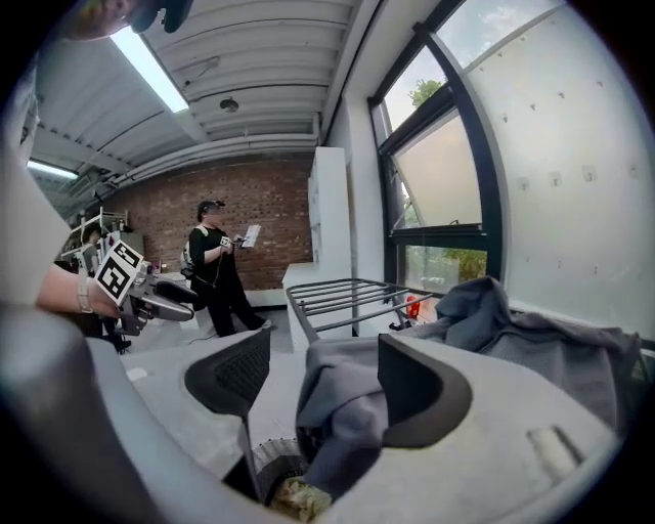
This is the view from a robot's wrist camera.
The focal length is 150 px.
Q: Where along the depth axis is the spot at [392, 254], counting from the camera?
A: 1.36 m
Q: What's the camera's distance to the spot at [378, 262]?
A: 1.39 m
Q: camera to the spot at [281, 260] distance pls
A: 2.34 m
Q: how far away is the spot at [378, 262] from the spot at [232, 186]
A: 2.31 m
